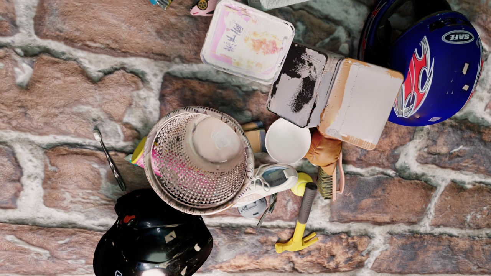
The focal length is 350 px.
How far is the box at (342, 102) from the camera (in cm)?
78.1
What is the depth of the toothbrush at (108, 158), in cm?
86.0
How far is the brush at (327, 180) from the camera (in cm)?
99.4
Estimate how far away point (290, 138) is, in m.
0.871
